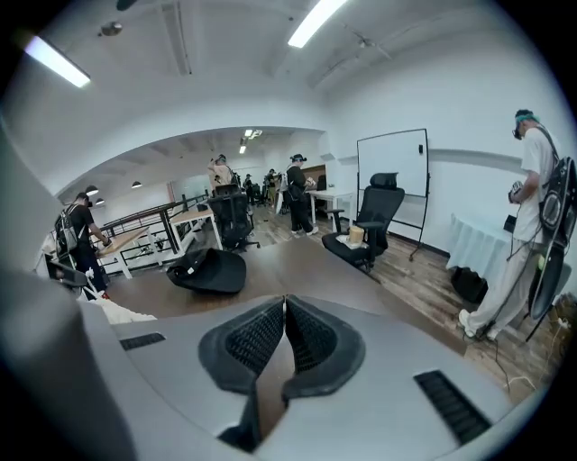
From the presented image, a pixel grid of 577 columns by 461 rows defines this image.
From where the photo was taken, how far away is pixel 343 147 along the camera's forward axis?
2.450m

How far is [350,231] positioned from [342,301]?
1006 millimetres

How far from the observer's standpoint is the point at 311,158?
3557mm

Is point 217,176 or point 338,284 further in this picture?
point 217,176

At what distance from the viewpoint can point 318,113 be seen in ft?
7.720

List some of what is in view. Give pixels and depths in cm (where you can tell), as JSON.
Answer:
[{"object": "bag", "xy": [113, 311]}, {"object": "black cap", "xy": [206, 270], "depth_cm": 45.2}]

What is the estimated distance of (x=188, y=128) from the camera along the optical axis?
5.165 ft

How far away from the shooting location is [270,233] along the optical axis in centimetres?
285.5

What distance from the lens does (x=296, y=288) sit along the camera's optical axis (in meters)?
0.410

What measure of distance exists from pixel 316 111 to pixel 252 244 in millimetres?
3039

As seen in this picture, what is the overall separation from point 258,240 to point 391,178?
2.276 metres

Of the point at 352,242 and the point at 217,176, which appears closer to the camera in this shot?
the point at 352,242

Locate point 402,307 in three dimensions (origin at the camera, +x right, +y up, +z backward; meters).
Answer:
(0.314, -0.221, -0.267)

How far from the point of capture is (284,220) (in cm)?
368.4

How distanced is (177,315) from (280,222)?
3211 millimetres

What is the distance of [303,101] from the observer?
2161 millimetres

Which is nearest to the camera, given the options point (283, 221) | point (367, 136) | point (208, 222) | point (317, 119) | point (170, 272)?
point (170, 272)

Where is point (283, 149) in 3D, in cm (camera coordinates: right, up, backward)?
(-14.3, 301.3, -486.4)
